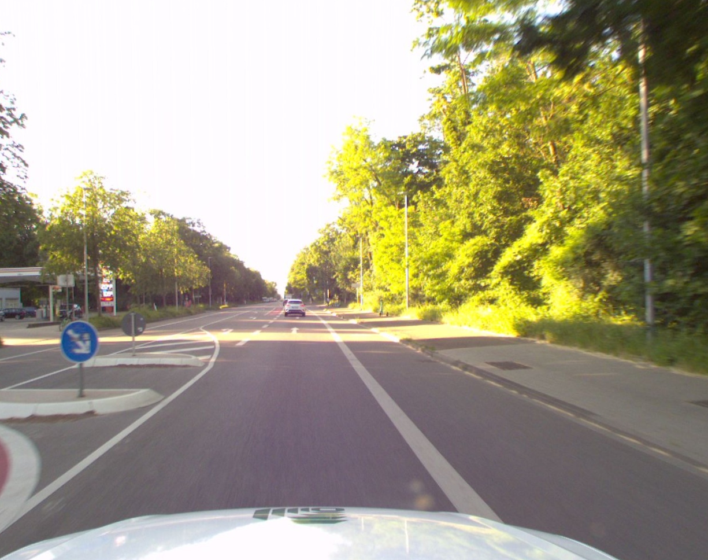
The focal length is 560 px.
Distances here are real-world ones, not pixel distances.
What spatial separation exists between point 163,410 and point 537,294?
1739 centimetres

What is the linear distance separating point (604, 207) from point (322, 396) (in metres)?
9.30

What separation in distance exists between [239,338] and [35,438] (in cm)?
1566

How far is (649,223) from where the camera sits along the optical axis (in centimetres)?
1199

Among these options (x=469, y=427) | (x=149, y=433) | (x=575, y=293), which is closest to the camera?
(x=149, y=433)

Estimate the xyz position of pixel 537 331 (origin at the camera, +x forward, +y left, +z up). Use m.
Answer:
(17.14, -5.27, -1.52)

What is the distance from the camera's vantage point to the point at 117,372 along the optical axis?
1128cm

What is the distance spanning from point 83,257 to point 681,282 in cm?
3279

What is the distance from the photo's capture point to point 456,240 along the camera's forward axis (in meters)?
30.6

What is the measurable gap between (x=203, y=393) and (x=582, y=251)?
13.5m

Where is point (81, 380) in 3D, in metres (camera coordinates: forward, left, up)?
(10.06, 5.20, -1.89)

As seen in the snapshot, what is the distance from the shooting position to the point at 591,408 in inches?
298

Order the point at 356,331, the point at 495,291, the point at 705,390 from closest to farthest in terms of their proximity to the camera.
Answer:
1. the point at 705,390
2. the point at 356,331
3. the point at 495,291

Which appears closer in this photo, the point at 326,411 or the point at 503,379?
the point at 326,411

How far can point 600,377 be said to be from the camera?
984cm

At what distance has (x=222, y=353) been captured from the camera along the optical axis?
604 inches

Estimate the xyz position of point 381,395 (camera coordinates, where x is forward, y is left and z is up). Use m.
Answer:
(8.89, -0.39, -1.80)

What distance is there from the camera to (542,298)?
21936mm

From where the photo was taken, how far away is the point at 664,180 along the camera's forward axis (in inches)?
425

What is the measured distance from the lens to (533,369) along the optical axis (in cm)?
1120

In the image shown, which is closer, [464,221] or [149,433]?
[149,433]

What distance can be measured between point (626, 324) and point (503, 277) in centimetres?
795

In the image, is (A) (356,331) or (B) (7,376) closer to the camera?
(B) (7,376)
